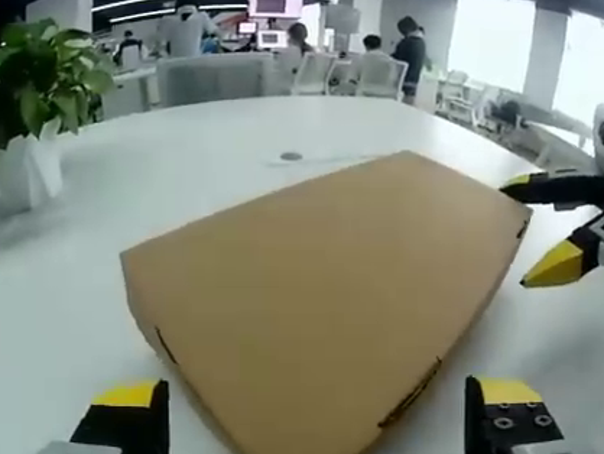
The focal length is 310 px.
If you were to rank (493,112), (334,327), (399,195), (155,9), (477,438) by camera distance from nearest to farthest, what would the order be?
(477,438), (334,327), (399,195), (493,112), (155,9)

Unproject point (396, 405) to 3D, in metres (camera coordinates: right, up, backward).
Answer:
(0.033, -0.062, -0.091)

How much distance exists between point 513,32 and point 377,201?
566.8 centimetres

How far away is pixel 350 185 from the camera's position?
0.219 meters

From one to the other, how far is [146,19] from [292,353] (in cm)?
696.0

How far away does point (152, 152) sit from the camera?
53.7 cm

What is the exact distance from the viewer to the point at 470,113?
11.559 ft

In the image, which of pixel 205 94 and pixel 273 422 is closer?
pixel 273 422

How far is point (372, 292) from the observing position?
0.135 meters

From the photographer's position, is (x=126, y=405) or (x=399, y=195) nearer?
(x=126, y=405)

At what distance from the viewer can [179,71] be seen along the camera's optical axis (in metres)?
0.948

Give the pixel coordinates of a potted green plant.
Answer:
(18,94)

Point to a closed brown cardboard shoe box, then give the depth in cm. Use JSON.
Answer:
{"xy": [321, 294], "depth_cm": 13.2}

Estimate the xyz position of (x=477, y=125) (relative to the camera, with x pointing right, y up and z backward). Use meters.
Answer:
(2.422, 1.473, -3.622)

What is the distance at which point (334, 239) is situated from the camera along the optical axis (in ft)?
0.541

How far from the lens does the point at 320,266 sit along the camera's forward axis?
14.7cm

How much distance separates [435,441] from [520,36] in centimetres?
571.0

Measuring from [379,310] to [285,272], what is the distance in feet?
0.152

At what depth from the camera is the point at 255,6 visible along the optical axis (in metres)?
2.700
